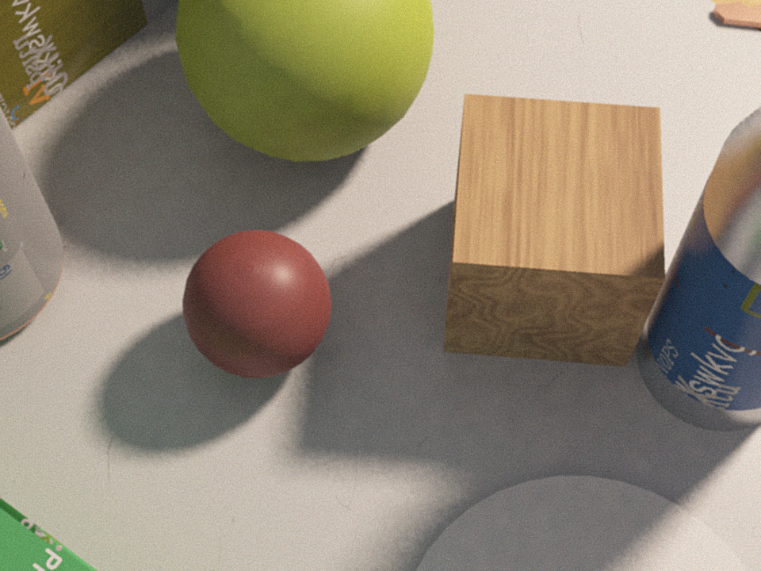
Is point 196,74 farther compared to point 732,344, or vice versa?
point 196,74

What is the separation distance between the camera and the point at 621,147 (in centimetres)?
29.8

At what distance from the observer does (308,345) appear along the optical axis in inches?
11.96

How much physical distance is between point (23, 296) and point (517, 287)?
0.14m

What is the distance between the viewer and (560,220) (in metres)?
0.29

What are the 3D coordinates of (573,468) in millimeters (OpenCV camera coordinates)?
(52, 49, 311)

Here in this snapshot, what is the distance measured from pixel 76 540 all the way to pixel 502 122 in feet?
0.51

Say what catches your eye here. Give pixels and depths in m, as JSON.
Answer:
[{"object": "block", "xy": [555, 230], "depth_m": 0.287}]

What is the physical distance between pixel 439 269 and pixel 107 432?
4.14 inches

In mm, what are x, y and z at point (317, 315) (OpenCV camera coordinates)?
(-16, 8, 302)

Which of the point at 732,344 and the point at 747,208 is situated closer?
the point at 747,208

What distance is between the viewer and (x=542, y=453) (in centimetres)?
31.3

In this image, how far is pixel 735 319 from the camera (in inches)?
10.44

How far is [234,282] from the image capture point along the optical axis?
29.4cm

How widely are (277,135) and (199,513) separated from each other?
0.10 m

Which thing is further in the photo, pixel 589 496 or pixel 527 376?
pixel 527 376

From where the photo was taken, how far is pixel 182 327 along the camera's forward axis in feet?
1.09

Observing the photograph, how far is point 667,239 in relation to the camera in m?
0.34
